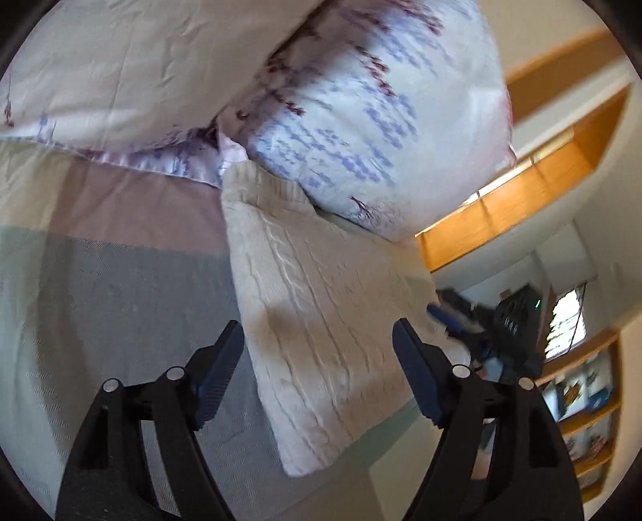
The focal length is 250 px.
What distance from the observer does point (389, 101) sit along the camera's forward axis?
19.8cm

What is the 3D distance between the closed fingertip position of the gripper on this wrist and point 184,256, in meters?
0.12

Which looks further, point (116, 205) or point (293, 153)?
point (293, 153)

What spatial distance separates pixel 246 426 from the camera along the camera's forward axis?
14.3 centimetres

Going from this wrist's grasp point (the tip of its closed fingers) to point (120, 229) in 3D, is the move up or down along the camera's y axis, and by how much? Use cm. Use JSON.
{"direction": "up", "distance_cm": 6.2}

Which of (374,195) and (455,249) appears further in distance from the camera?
(455,249)

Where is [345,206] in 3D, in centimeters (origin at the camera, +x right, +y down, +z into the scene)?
(3.5, -7.7, 32.1)

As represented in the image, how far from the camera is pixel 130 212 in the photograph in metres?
0.15

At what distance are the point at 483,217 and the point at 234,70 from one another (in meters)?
1.66

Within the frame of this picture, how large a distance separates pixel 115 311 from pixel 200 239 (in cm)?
9.7

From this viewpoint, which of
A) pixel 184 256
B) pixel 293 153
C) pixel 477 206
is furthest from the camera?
pixel 477 206

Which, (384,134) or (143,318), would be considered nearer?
(143,318)

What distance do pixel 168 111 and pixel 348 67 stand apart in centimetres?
15.7

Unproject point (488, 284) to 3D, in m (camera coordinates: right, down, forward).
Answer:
(2.602, 0.302, 3.159)

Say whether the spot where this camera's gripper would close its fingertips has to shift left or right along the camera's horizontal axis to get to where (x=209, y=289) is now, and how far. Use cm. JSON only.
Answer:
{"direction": "left", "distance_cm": 8.5}

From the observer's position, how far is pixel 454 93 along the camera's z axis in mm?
198

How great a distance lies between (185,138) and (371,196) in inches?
8.98

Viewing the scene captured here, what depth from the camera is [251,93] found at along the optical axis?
0.18 meters

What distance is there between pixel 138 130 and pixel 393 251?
0.45 metres

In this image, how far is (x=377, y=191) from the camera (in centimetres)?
29.7

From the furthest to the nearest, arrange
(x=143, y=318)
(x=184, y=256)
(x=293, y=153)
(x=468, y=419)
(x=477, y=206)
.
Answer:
1. (x=477, y=206)
2. (x=293, y=153)
3. (x=184, y=256)
4. (x=143, y=318)
5. (x=468, y=419)

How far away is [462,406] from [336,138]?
0.24 m

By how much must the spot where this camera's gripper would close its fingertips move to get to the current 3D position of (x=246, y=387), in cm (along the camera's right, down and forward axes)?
(-5.4, 5.6, 3.0)

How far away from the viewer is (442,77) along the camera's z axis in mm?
181

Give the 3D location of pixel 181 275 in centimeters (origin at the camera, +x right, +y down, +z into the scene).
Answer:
(-10.3, 0.8, 16.5)

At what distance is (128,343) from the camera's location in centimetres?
11.4

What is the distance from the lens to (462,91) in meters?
0.20
